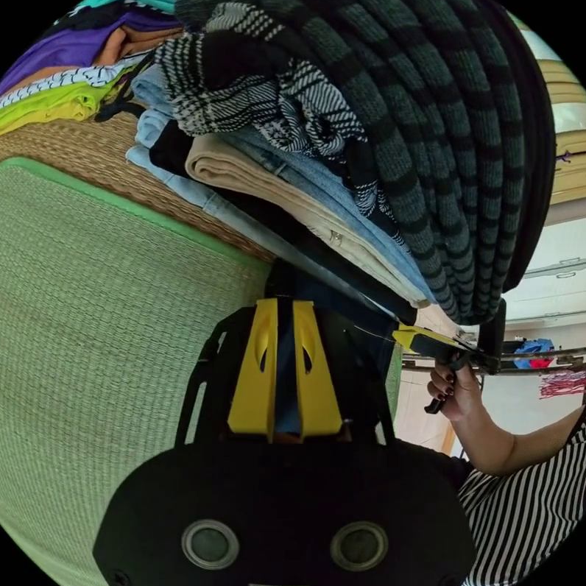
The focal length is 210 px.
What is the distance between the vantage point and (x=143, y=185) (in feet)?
0.58

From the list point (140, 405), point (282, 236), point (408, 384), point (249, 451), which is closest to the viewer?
point (249, 451)

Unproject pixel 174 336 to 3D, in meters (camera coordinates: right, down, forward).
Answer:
(-0.115, 0.041, 0.178)

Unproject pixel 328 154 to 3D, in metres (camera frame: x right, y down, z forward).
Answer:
(0.020, -0.075, 0.099)

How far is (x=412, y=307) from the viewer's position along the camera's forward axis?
1.069ft

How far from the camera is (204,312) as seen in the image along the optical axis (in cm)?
19.9

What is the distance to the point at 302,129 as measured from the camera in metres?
0.10

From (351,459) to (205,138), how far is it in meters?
0.19

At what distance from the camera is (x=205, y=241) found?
0.21 meters

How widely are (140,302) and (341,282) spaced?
24.0 centimetres

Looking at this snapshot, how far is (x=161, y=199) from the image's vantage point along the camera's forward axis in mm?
186

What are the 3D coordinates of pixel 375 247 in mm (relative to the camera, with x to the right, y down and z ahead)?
(84, -47, 201)

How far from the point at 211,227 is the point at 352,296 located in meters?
0.21

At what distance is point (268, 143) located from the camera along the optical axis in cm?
12.3

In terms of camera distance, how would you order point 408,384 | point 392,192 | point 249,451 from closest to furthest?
point 249,451
point 392,192
point 408,384

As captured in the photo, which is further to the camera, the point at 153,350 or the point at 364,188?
the point at 153,350

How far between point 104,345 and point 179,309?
8.4 cm

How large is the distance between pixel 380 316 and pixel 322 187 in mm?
236

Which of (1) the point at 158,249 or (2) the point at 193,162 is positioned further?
(1) the point at 158,249

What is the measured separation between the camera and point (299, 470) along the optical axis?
42 millimetres

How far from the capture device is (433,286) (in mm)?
170

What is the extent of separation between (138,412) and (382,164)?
0.886 feet
